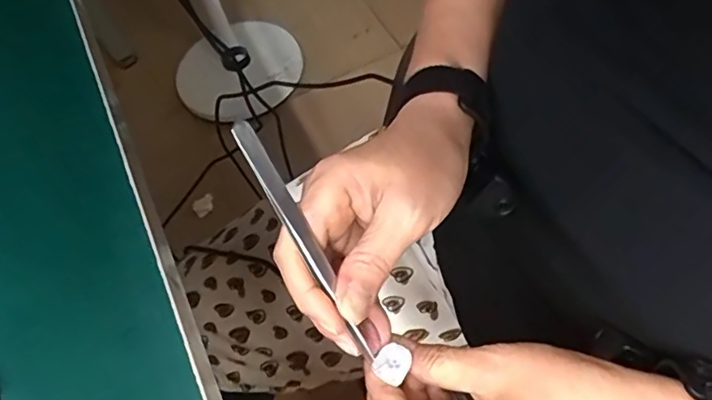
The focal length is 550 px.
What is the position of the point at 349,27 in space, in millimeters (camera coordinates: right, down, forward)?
(-15, -393, 1251)

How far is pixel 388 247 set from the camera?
0.257m

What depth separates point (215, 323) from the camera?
0.519 m

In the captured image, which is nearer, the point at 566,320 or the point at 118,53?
the point at 566,320

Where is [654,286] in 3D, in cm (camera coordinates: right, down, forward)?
(15.2, 4.4, 27.2)

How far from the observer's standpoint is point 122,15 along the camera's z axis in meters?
1.098

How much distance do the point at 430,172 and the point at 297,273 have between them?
80 mm

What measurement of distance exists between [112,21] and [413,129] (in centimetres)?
98.9

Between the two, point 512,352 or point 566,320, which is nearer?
point 512,352

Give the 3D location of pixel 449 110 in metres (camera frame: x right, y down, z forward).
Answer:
(0.051, -0.049, 0.297)

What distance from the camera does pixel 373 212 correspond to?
267mm

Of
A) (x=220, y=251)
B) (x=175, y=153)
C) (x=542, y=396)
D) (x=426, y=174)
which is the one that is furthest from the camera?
(x=175, y=153)

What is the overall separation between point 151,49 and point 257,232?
0.917 metres

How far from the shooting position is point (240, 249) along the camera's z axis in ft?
1.694

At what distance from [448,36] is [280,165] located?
467 millimetres

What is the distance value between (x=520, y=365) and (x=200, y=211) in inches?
35.30

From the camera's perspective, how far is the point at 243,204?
1120 mm

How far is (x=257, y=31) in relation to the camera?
1.175 m

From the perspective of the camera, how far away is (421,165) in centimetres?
26.5

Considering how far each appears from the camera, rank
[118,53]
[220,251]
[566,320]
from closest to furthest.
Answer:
[566,320], [220,251], [118,53]

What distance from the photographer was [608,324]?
0.995 ft

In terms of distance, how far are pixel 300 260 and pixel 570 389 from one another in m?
0.130
